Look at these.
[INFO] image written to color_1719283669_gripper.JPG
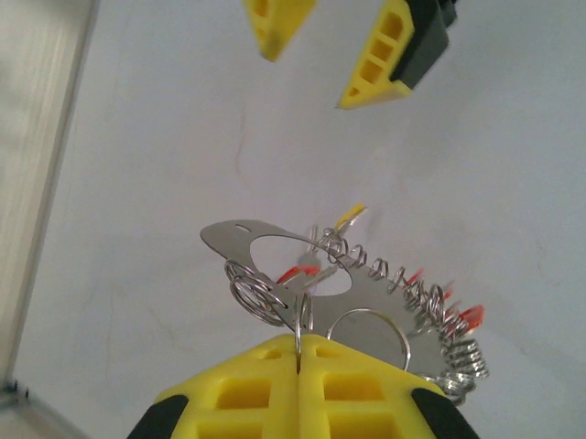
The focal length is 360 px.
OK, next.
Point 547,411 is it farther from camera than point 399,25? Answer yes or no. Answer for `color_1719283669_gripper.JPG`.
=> Yes
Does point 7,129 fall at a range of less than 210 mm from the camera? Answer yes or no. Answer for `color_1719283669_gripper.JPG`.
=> No
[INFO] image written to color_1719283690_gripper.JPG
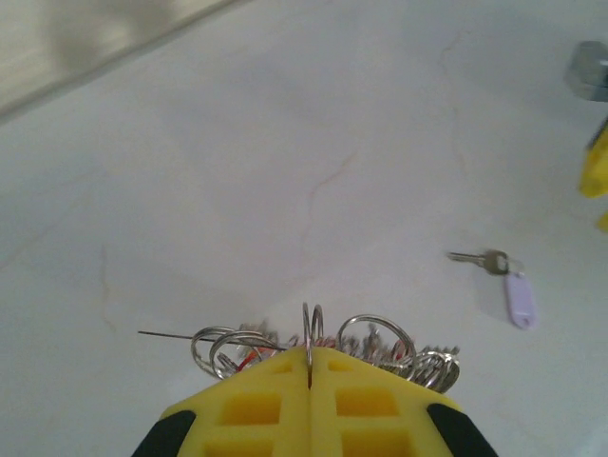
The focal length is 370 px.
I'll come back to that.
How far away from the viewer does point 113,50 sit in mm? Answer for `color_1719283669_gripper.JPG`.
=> Depth: 490 mm.
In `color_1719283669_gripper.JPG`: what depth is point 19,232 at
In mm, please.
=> Estimated at 532 mm.
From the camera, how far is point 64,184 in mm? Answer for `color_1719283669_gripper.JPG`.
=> Around 520 mm.
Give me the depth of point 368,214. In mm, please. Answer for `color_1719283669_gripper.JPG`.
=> Point 368,214 sits about 346 mm away.
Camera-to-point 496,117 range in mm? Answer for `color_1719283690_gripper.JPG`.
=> Somewhere near 406 mm.
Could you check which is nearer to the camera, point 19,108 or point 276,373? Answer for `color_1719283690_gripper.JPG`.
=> I'd say point 276,373.
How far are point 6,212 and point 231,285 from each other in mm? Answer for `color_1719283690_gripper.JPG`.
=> They're about 256 mm apart.
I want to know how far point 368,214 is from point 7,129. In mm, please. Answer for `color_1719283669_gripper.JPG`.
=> About 492 mm, straight-line.
